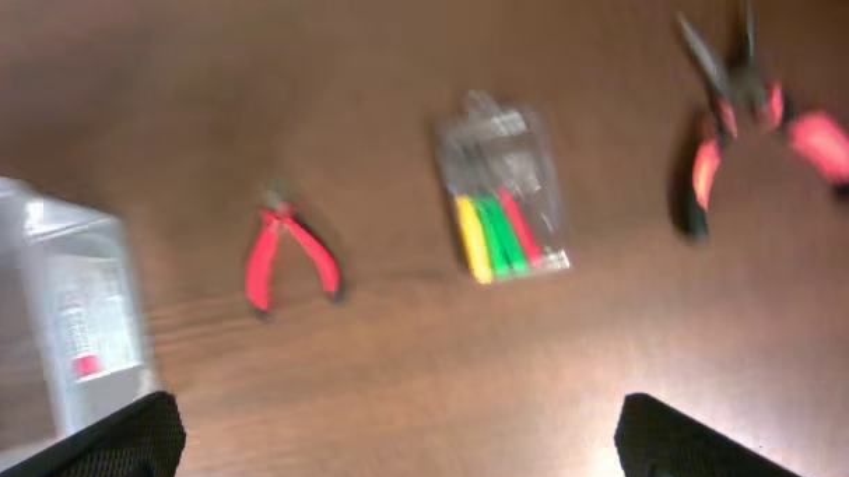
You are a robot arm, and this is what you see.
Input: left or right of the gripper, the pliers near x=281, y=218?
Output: left
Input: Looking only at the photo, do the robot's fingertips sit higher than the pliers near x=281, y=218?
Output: no
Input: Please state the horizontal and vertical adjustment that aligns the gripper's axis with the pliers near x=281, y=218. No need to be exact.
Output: left 9 centimetres, then down 5 centimetres
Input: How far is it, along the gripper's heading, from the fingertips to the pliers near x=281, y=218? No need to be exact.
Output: 25 centimetres
